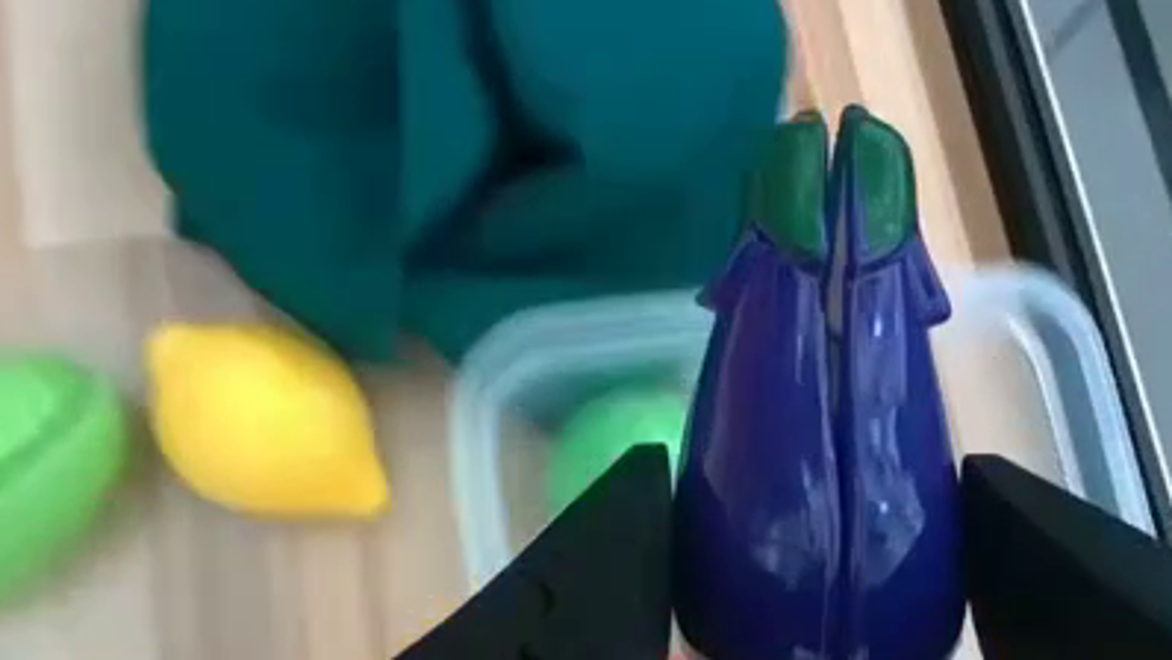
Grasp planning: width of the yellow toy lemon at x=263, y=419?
4.8 cm.
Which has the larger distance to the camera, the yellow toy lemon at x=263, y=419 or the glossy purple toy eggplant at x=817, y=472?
The yellow toy lemon.
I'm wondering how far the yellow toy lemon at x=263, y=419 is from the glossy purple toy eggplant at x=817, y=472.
16.0 cm.
